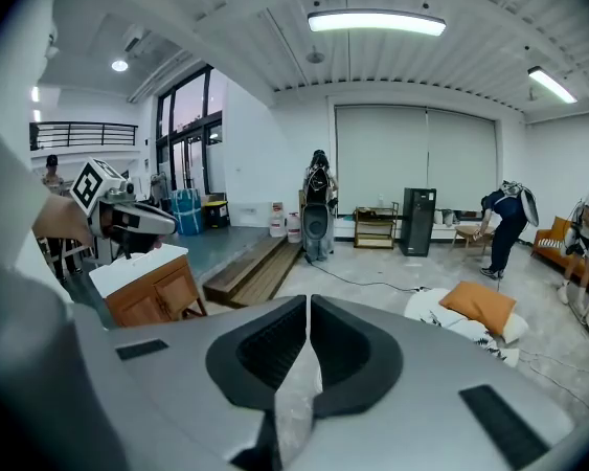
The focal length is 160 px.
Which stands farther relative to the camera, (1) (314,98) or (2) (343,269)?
(1) (314,98)

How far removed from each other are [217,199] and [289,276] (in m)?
2.915

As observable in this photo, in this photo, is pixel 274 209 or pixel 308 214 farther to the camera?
pixel 274 209

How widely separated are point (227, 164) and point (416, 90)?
158.77 inches

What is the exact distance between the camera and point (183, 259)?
98.2cm

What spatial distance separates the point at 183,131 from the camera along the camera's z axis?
3.696 meters

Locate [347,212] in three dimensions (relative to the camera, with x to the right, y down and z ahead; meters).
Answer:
(1.007, -0.421, 2.876)

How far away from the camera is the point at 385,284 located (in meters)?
1.638

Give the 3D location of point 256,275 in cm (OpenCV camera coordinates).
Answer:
(-45.8, 48.9, 190.6)

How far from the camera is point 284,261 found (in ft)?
7.289

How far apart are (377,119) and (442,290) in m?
2.838

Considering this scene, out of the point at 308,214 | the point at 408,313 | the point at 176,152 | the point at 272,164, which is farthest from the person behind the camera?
the point at 176,152

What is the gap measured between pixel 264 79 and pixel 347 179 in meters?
2.288

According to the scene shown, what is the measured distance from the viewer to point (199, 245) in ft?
8.167

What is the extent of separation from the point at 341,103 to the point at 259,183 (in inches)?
87.14

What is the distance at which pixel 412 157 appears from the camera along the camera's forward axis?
2194mm

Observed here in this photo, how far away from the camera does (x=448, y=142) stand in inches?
73.16

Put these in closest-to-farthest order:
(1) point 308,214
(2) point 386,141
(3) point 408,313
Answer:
(3) point 408,313 → (1) point 308,214 → (2) point 386,141

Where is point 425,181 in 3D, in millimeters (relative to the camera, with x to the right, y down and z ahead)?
(2366, -957, 2236)

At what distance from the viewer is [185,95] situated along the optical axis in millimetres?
3350

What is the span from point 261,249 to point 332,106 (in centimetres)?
274.4

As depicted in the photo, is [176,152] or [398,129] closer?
[398,129]

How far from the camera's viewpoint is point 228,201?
11.463 feet
